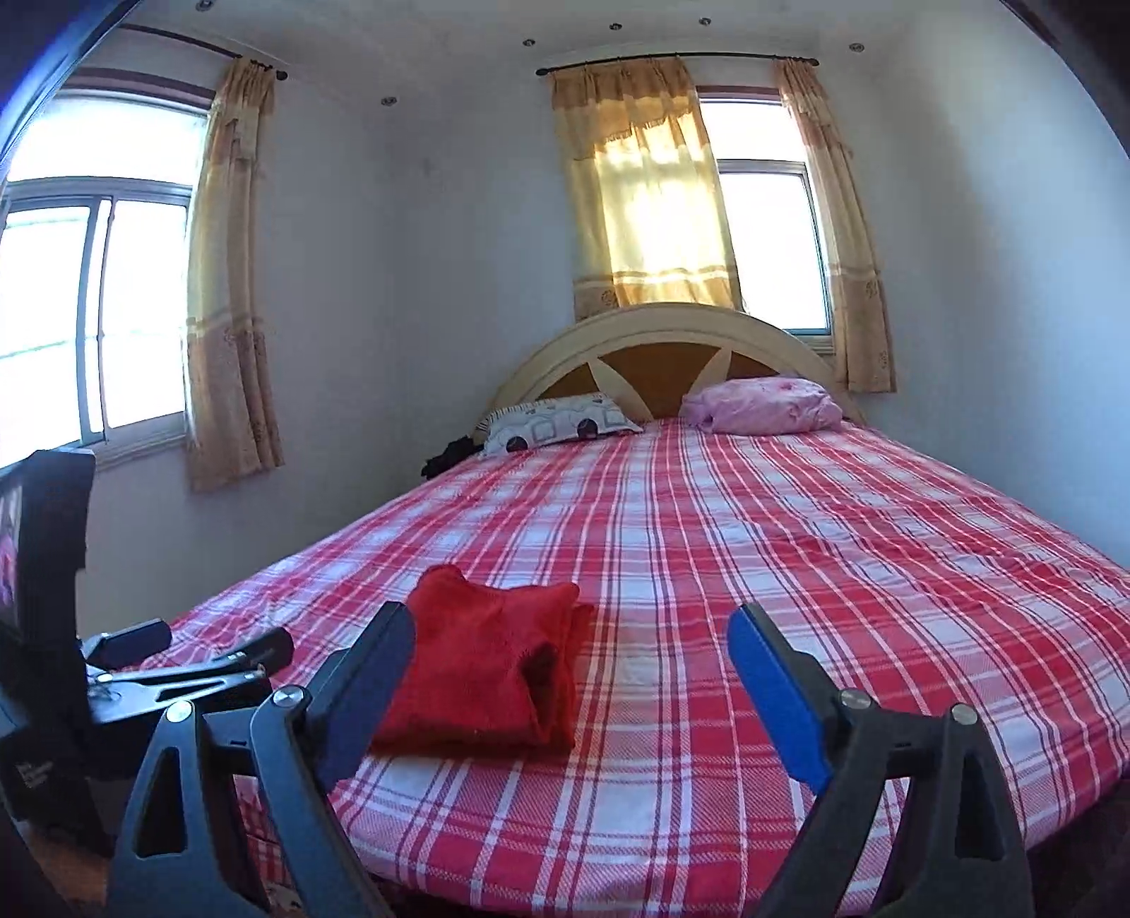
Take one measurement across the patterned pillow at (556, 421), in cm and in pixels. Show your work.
True size ≈ 53.4 cm
Endpoints: (486, 432), (621, 411)
Size in pixels = √((621 − 486)² + (432 − 411)²) = 137 px
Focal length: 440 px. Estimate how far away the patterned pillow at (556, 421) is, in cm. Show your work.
Depth = focal length × true size / size in pixels = 440 × 53.4 / 137 = 171.5 cm
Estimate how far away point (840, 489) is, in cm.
80.4
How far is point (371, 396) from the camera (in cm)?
206.3
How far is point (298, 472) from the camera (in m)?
1.563
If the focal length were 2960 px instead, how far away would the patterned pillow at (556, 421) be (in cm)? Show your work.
Depth = focal length × true size / size in pixels = 2960 × 53.4 / 137 = 1153.8 cm
